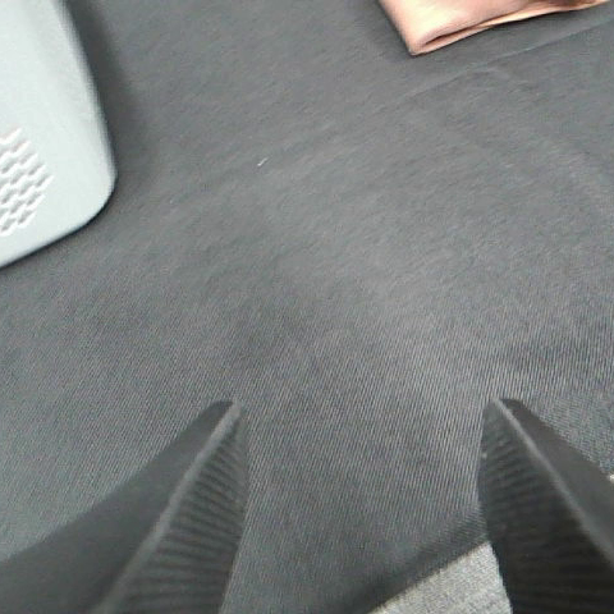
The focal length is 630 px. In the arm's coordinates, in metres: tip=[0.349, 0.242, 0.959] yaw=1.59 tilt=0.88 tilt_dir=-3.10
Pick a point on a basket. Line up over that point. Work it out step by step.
Basket: at (18, 142)
Spot straight below the gripper: (364, 566)
Offset right in the image ≈ -0.186 m
Offset up in the image ≈ 0.200 m
Image right, in the arm's axes = (cos(yaw), sin(yaw)) = (cos(1.59), sin(1.59)) = (-0.019, 1.000)
Image up, in the arm's axes = (-sin(yaw), cos(yaw)) = (-1.000, -0.019)
Move = offset right × image right + offset up × image up = -0.186 × (-0.019, 1.000) + 0.200 × (-1.000, -0.019) = (-0.196, -0.190) m
Target = tip + move = (0.349, 0.242) + (-0.196, -0.190) = (0.153, 0.052) m
Length of the move = √((-0.196)² + (-0.190)²) = 0.273 m
Lined up before moving (within 0.02 m)? 0.273 ≥ 0.02, so no
